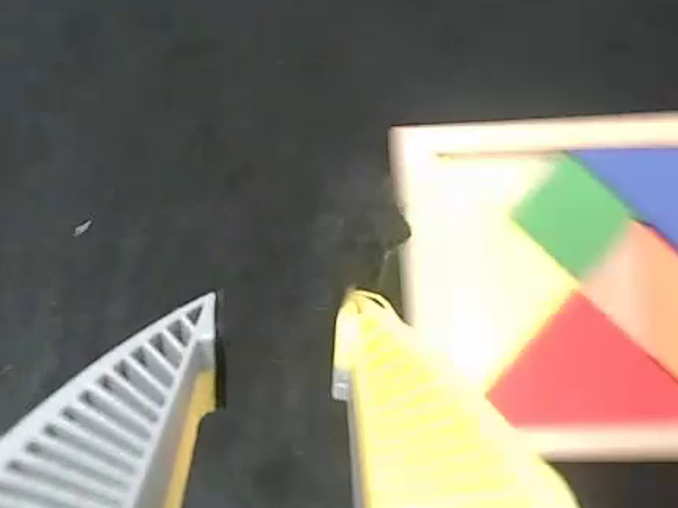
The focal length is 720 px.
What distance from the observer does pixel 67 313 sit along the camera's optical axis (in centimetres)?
26.3

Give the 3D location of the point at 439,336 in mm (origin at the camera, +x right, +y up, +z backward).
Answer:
(37, -30, -276)

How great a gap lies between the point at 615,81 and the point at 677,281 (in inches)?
3.17

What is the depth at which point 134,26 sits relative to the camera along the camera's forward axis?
27.3 cm

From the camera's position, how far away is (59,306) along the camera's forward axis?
263 millimetres

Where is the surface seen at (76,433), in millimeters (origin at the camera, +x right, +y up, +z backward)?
(-33, -23, -90)

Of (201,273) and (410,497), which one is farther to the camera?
(201,273)

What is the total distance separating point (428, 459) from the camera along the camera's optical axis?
9.2 centimetres

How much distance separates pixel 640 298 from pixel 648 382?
30 millimetres

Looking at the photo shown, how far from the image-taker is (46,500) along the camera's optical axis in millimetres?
80

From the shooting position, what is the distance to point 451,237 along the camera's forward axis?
27.7cm

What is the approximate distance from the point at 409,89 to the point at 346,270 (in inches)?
2.97

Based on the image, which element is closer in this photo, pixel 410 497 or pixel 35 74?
pixel 410 497

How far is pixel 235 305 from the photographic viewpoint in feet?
0.886

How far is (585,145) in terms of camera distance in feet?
0.936

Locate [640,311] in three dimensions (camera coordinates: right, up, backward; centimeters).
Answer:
(11.1, -2.1, -28.3)

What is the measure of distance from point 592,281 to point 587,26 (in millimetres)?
102

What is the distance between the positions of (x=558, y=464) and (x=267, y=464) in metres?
0.108

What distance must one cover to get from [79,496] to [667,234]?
0.258 metres

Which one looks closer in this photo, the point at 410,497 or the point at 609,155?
the point at 410,497

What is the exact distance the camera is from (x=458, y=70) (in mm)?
286
